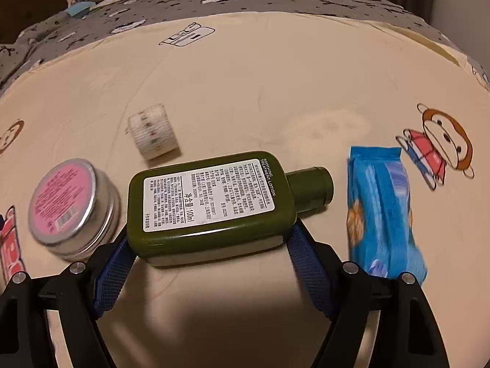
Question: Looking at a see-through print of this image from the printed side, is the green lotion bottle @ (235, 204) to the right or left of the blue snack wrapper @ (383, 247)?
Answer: left

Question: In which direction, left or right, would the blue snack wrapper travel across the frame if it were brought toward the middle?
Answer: left

